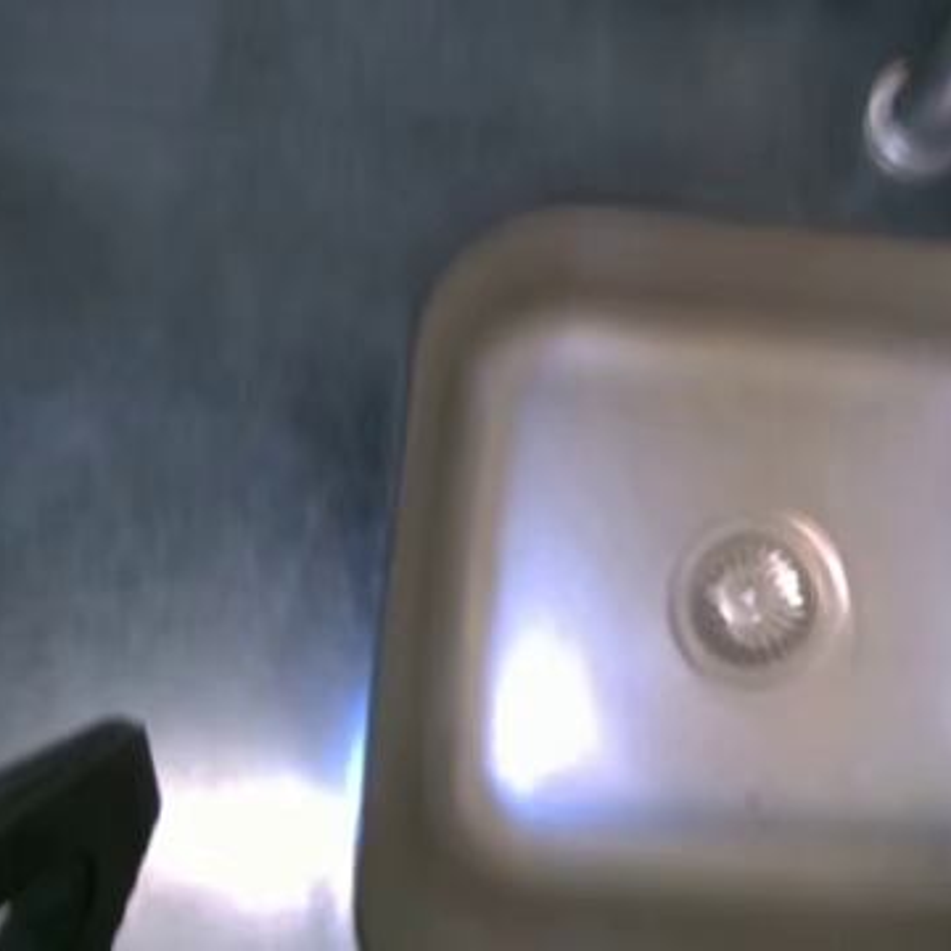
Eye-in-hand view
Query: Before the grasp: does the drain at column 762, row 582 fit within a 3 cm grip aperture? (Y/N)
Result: N.
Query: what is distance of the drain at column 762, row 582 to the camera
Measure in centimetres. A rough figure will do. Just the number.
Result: 38
